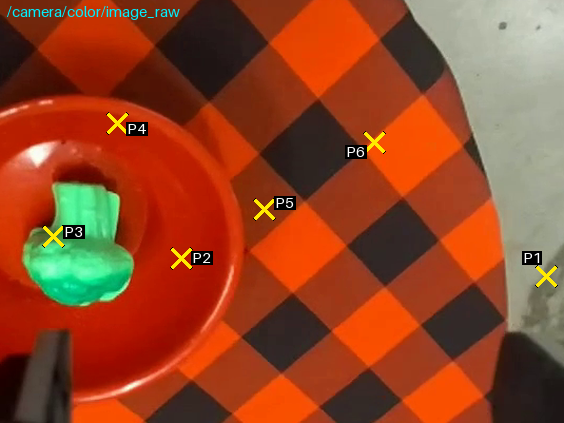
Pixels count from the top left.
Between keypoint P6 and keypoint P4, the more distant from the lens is keypoint P6.
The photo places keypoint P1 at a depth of 124.5 centimeters.
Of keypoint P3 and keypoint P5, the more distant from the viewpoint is keypoint P5.
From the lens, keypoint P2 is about 39.8 centimeters away.
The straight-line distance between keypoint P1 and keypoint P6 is 88.9 centimeters.
